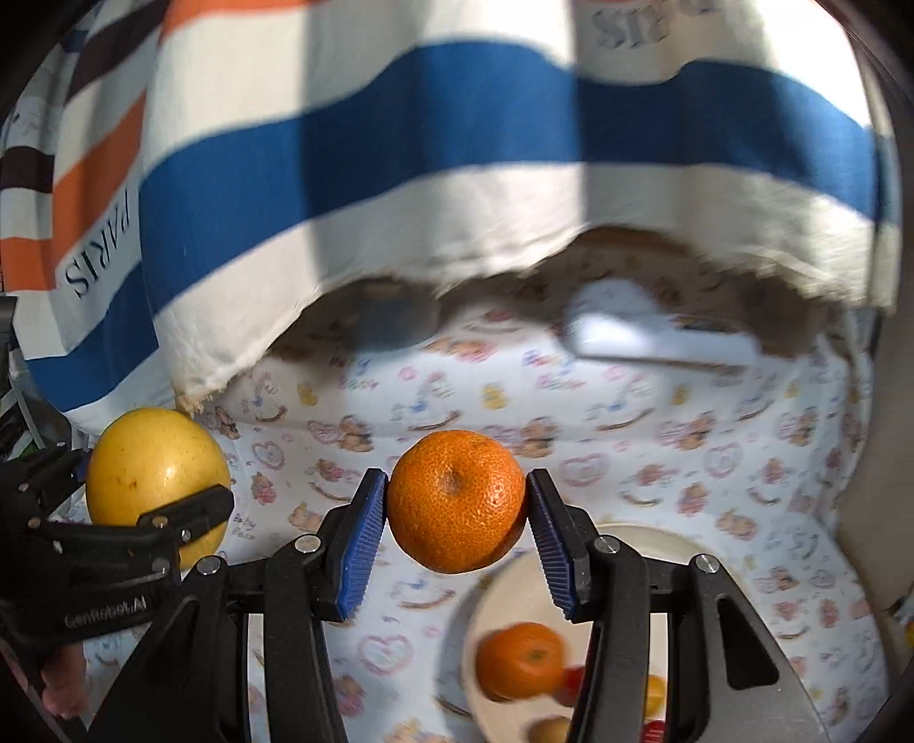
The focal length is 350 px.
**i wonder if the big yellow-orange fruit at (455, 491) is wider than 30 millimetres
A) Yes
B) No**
A

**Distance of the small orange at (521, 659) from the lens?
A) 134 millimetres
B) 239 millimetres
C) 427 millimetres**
A

